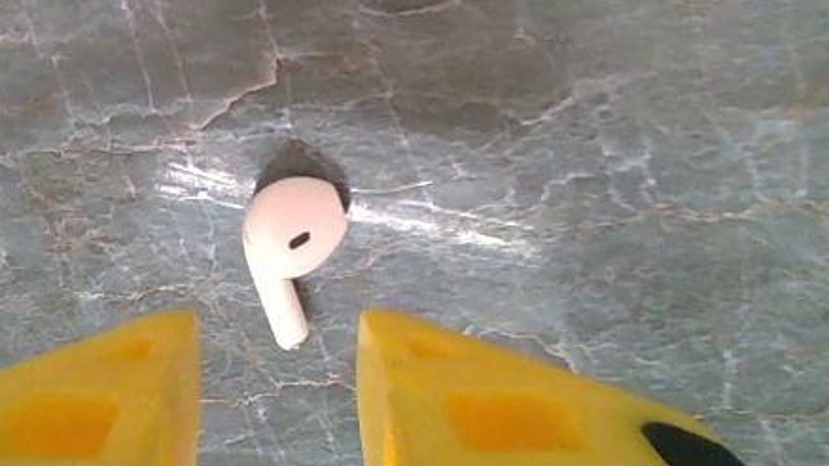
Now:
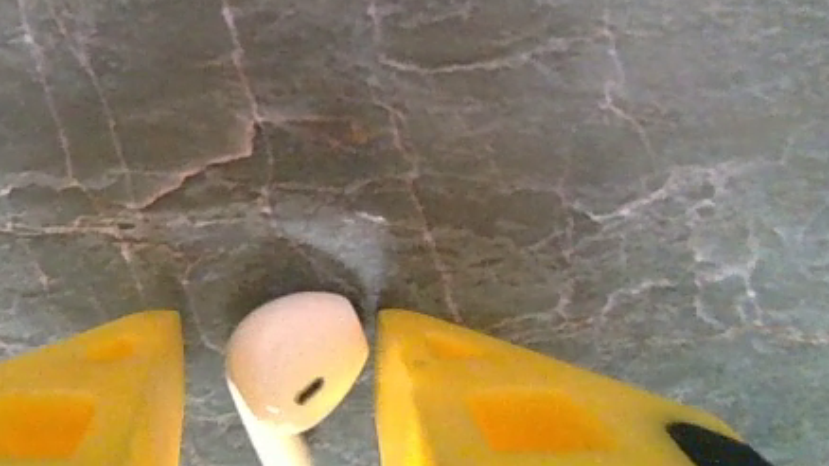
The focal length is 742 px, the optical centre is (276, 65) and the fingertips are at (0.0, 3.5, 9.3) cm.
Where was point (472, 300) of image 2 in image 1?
[442, 193]
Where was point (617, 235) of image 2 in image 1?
[543, 136]
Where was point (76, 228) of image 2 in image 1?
[155, 146]
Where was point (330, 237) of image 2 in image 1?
[334, 145]
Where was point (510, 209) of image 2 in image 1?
[462, 118]
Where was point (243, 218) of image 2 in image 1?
[272, 133]
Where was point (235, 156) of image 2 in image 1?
[264, 85]
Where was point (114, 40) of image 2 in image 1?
[180, 4]
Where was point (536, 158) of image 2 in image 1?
[476, 77]
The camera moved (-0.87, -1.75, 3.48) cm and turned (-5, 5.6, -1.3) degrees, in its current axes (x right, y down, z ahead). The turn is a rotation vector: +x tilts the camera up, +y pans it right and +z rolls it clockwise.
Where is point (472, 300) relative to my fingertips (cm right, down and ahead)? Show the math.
In image 1: (442, 193)
Lens distortion: small
With the camera's turn undone = (442, 193) rotated by (5, -5.6, 1.3) degrees = (364, 128)
Parallax in y = 128 - 300 = -172 px
Pixels from centre = 128 - 65 = 63 px
Depth = (focal length · move down - pixels from centre · move ahead) / parallax = (742 · (-1.75) - 63 · 3.48) / (-172) = (-1298.5 - 219.24) / (-172) = -1517.74 / (-172) = 8.8 cm
Right of the camera = (x - centre x) · depth / focal length = (472 - 276) · 8.8 / 742 = 2.3 cm
Down from the camera = (y - centre y) · depth / focal length = (300 - 65) · 8.8 / 742 = 2.8 cm
From the fingertips = (right, down, depth) - fingertips = (2.3, 2.8, 8.8) - (0.0, 3.5, 9.3) = (2.3, -0.7, -0.5) cm
If I closed now, would that point be between the fingertips? maybe
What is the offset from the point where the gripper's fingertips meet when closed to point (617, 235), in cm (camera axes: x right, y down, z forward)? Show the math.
In image 1: (543, 136)
Lens distortion: small
With the camera's turn undone = (543, 136) rotated by (5, -5.6, 1.3) degrees = (462, 75)
Parallax in y = 75 - 235 = -160 px
Pixels from centre = 75 - 65 = 10 px
Depth = (focal length · move down - pixels from centre · move ahead) / parallax = (742 · (-1.75) - 10 · 3.48) / (-160) = (-1298.5 - 34.8) / (-160) = -1333.3 / (-160) = 8.3 cm
Right of the camera = (x - centre x) · depth / focal length = (617 - 276) · 8.3 / 742 = 3.8 cm
Down from the camera = (y - centre y) · depth / focal length = (235 - 65) · 8.3 / 742 = 1.9 cm
From the fingertips = (right, down, depth) - fingertips = (3.8, 1.9, 8.3) - (0.0, 3.5, 9.3) = (3.8, -1.6, -1.0) cm
If I closed now, would that point be between the fingertips? no
